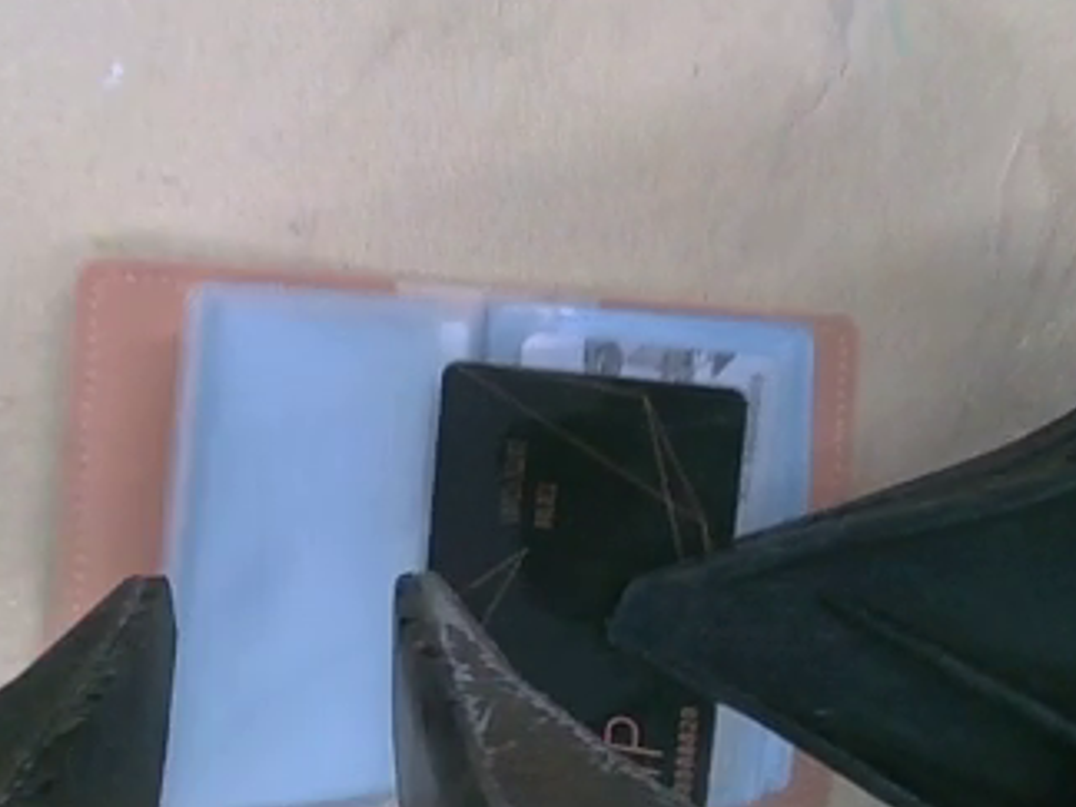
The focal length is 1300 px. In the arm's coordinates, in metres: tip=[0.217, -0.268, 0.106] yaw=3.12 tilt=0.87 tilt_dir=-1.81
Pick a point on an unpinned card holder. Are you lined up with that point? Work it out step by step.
Unpinned card holder: pixel (254, 526)
Where the gripper would land if lowered vertically: (181, 530)
Gap right in the image ≈ 0.014 m
Gap up in the image ≈ 0.000 m
Image right, in the arm's axes = (cos(yaw), sin(yaw)) = (cos(3.12), sin(3.12)) = (-1.000, 0.022)
Image up, in the arm's axes = (-sin(yaw), cos(yaw)) = (-0.022, -1.000)
Move = gap right × image right + gap up × image up = 0.014 × (-1.000, 0.022) + 0.000 × (-0.022, -1.000) = (-0.014, 0.000) m
Goal = tip + move = (0.217, -0.268) + (-0.014, 0.000) = (0.203, -0.268) m
Length of the move = √((-0.014)² + 0.000²) = 0.014 m
Lined up (within 0.02 m)? 0.014 < 0.02, so yes
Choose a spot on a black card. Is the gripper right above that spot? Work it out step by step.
Black card: pixel (586, 493)
Where the gripper would land if lowered vertically: (181, 530)
Gap right in the image ≈ 0.073 m
Gap up in the image ≈ 0.006 m
Image right, in the arm's axes = (cos(yaw), sin(yaw)) = (cos(3.12), sin(3.12)) = (-1.000, 0.022)
Image up, in the arm's axes = (-sin(yaw), cos(yaw)) = (-0.022, -1.000)
Move = gap right × image right + gap up × image up = 0.073 × (-1.000, 0.022) + 0.006 × (-0.022, -1.000) = (-0.073, -0.004) m
Goal = tip + move = (0.217, -0.268) + (-0.073, -0.004) = (0.144, -0.272) m
Length of the move = √((-0.073)² + (-0.004)²) = 0.073 m
Lined up (within 0.02 m)? 0.073 ≥ 0.02, so no
